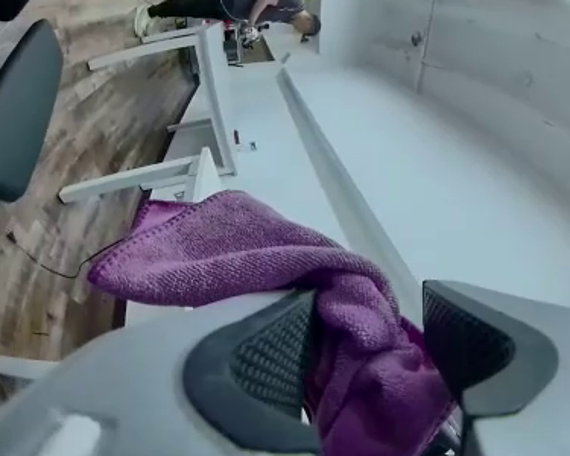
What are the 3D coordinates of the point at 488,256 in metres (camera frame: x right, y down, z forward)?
(0.942, 0.196, 0.837)

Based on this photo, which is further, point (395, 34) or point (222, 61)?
point (395, 34)

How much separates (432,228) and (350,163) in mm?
693

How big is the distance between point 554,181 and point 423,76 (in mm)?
2051

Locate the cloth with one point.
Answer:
(218,243)

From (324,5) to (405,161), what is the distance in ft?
10.41

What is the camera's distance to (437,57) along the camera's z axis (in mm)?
1873

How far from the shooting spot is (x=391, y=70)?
269.3 cm

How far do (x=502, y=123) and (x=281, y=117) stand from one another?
89.49 inches

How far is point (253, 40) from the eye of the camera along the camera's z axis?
428.9 cm

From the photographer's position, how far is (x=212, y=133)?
218.6cm

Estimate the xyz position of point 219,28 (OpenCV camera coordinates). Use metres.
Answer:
(-0.626, -1.451, 1.413)

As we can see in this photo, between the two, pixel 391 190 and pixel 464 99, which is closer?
pixel 391 190

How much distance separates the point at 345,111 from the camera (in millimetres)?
1955

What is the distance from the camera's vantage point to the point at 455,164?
1282mm

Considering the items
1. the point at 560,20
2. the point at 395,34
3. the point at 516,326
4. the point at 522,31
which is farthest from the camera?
the point at 395,34

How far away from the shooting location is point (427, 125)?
5.520 ft

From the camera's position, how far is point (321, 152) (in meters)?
1.81
